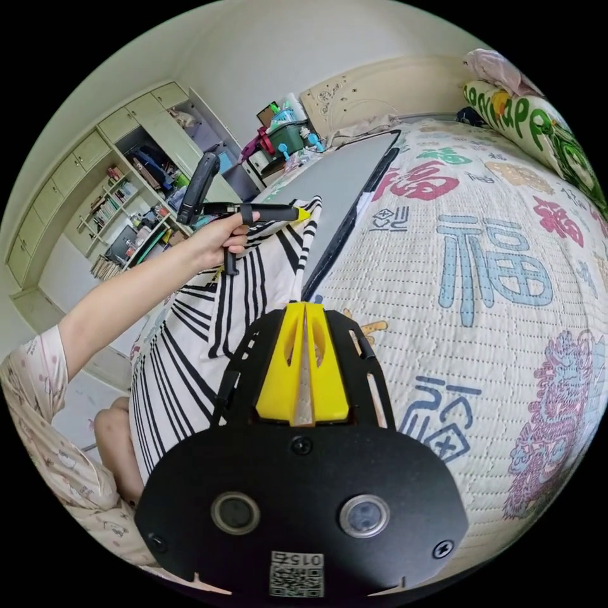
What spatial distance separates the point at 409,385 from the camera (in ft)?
0.380

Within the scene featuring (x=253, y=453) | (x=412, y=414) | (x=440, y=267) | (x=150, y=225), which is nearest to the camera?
(x=253, y=453)

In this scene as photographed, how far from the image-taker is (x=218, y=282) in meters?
0.366

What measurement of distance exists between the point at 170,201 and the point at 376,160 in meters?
2.590

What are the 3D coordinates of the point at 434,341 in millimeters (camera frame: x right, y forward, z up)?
(109, 122, -27)

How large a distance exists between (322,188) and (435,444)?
1.755 ft

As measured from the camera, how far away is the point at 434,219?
0.610ft

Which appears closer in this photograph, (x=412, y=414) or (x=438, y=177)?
(x=412, y=414)

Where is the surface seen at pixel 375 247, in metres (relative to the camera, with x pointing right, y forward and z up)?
(0.096, 0.210, 0.078)

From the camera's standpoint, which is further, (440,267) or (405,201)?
(405,201)

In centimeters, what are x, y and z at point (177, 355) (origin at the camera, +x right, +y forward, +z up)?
(-25.5, 31.1, -9.6)

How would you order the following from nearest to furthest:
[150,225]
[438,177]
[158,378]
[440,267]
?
[440,267] < [438,177] < [158,378] < [150,225]

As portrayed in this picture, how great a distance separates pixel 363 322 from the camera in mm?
167

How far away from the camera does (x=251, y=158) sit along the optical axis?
61.69 inches

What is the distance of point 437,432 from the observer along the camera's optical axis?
8.5cm

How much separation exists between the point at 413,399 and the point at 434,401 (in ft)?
0.054

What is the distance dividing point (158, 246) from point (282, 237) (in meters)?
2.716

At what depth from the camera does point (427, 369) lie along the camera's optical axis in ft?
0.374

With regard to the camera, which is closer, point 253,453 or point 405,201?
point 253,453

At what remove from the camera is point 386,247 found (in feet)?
0.664

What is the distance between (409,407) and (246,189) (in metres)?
3.362

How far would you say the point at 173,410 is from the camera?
0.726 ft

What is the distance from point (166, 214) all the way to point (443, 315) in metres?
2.791
